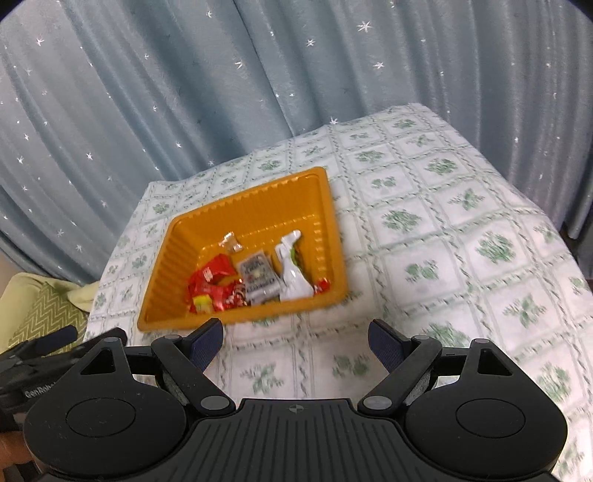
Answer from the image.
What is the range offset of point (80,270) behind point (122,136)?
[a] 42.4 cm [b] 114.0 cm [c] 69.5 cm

[a]

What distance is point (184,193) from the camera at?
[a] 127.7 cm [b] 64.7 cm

[b]

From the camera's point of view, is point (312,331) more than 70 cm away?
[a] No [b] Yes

[a]

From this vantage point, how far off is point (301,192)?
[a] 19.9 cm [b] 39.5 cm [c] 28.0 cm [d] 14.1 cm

[b]

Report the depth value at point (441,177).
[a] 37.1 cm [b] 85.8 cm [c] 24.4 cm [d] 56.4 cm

[a]

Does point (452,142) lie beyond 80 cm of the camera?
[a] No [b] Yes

[a]

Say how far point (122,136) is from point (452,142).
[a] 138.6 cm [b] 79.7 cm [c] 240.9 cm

[b]

